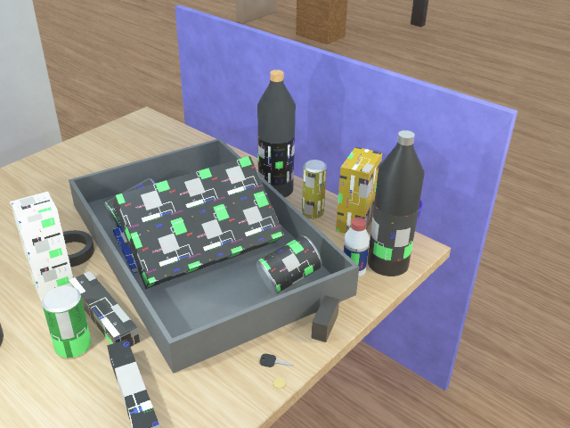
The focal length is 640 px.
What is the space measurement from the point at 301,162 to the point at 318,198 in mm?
405

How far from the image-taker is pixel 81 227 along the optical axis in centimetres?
145.5

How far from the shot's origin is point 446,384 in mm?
1856

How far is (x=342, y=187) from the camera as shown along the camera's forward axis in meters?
1.388

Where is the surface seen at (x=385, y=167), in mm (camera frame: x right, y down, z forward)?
(191, -89, 1218)

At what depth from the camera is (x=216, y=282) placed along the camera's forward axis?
130.7cm

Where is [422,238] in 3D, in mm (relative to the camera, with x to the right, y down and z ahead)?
(310, 55, 1444)

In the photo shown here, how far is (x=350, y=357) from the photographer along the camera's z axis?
196.8 centimetres

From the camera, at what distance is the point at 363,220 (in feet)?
4.211

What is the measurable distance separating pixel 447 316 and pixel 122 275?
91.5 centimetres

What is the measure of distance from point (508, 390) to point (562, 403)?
0.146 m

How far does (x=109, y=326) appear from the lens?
3.767ft

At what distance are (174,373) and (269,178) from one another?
578mm

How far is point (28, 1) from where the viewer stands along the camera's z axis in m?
2.281

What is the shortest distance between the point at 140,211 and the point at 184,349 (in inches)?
12.60

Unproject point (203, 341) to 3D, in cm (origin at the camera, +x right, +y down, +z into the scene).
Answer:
(-14.3, 22.5, 111.3)

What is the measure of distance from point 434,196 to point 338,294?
469 millimetres

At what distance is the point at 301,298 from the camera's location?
1198 millimetres
